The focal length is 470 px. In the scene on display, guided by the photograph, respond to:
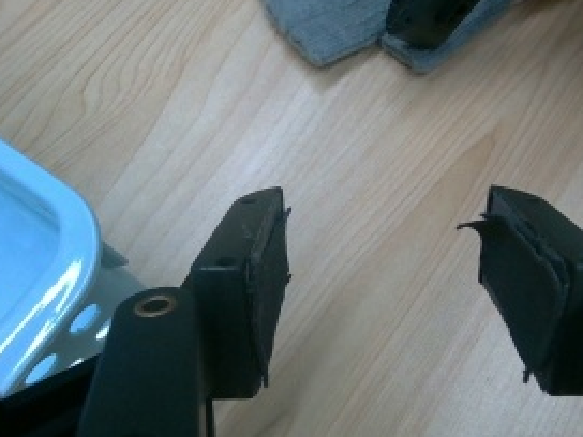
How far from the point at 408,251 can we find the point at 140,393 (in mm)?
139

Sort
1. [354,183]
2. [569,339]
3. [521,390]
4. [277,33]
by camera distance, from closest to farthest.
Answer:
1. [569,339]
2. [521,390]
3. [354,183]
4. [277,33]

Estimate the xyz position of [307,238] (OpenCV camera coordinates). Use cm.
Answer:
(0.7, 0.8, 18.8)

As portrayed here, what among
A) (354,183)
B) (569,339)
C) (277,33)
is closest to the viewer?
(569,339)

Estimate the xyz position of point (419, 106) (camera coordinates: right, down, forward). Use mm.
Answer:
(59, -52, 209)

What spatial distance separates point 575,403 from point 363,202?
0.111m

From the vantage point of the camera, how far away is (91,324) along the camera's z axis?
127 mm

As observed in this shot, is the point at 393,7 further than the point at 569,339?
Yes

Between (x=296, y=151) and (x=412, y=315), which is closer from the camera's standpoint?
(x=412, y=315)

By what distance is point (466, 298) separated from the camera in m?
0.173

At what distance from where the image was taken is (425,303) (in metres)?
0.174

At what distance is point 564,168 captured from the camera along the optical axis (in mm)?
191

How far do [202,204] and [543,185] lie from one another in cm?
14.5

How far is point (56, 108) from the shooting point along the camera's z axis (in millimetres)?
222

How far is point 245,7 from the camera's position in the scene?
23.9 centimetres

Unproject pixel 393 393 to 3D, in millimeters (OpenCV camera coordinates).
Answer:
(37, 63, 162)

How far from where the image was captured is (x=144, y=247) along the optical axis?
7.55 inches

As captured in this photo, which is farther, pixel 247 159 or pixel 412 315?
pixel 247 159

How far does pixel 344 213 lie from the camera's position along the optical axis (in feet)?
0.626

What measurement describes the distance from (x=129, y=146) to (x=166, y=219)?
39 mm

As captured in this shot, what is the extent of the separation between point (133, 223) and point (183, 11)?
11.3 cm

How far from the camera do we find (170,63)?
0.747ft

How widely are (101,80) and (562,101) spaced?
213 mm
